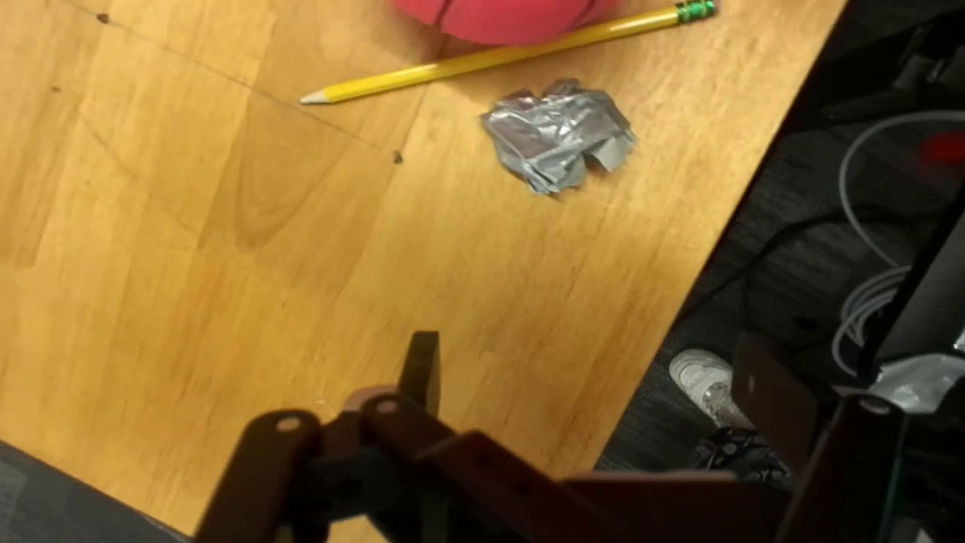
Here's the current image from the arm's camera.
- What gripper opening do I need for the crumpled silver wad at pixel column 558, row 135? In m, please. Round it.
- 0.05 m
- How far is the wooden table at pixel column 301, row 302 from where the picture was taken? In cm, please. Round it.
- 27 cm
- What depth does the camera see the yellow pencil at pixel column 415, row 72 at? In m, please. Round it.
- 0.25 m
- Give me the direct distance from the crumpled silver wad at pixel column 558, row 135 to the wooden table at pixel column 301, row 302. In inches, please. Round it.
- 6 in
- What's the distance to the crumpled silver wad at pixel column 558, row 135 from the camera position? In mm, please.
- 224 mm
